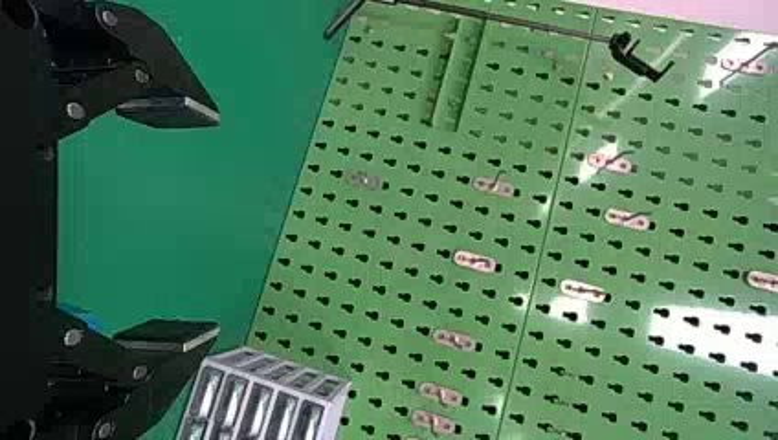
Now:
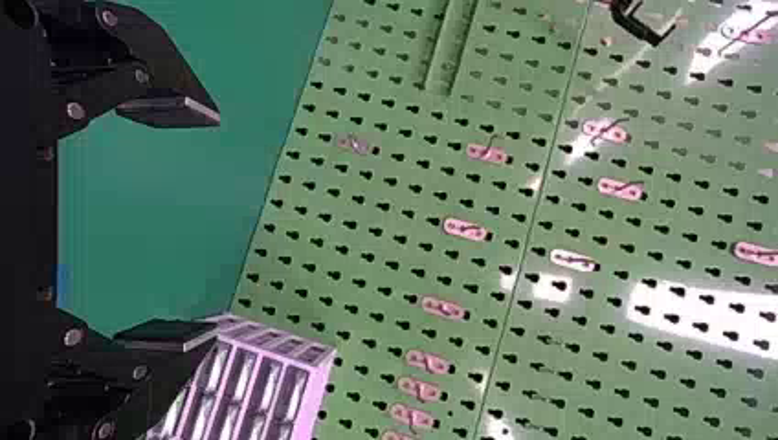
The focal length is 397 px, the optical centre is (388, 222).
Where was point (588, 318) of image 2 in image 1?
[600, 348]
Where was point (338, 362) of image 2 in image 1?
[352, 394]
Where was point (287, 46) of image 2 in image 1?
[300, 90]
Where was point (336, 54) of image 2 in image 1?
[346, 93]
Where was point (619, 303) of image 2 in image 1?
[632, 333]
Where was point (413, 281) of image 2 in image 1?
[425, 313]
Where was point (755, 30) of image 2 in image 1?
[754, 61]
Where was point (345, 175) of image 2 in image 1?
[356, 209]
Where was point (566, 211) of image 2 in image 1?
[575, 242]
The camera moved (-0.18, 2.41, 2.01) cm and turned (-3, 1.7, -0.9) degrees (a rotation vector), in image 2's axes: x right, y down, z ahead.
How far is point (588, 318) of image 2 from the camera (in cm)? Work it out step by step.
In image 1: (600, 348)
Lens distortion: small
Without the rotation = (600, 348) rotated by (3, -1.7, 0.9) degrees = (580, 327)
Parallax in y = 327 − 318 = 9 px, too small to triangulate
Depth by eye ≈ 70.1 cm
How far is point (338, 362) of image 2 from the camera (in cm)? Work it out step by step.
In image 1: (352, 394)
Lens distortion: small
Without the rotation = (352, 394) rotated by (3, -1.7, 0.9) degrees = (338, 370)
Parallax in y = 370 − 362 = 8 px, too small to triangulate
Depth by eye ≈ 73.7 cm
